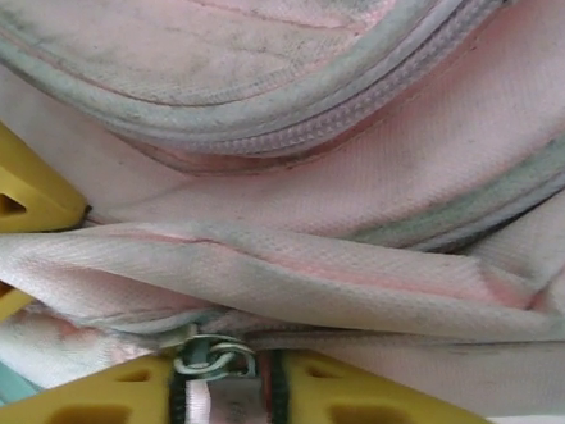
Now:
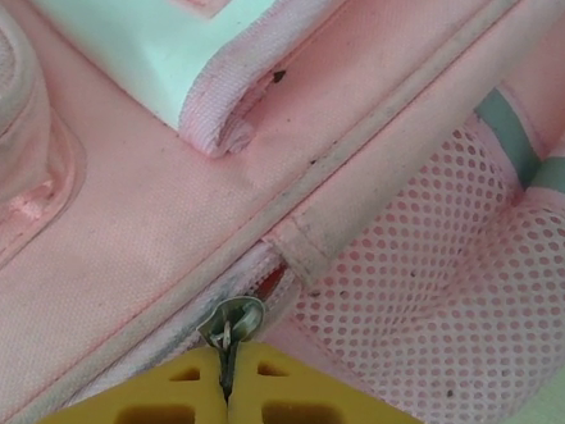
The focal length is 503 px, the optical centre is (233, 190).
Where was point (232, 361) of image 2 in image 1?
on the gripper
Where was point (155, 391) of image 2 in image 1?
on the gripper
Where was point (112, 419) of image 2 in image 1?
on the gripper
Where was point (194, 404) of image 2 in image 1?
on the gripper
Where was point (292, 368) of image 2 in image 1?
on the gripper
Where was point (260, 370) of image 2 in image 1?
on the gripper
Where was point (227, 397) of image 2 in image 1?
on the gripper
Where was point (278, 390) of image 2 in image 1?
on the gripper
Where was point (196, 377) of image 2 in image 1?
on the gripper
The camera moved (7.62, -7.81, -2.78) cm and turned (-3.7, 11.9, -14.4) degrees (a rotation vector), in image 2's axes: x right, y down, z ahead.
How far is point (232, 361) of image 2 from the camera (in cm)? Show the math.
Match in image 1: it moves with the camera, so can't triangulate
Depth by eye ≈ 8.3 cm
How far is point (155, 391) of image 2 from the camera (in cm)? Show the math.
Match in image 1: it moves with the camera, so can't triangulate
Depth by eye ≈ 7.3 cm
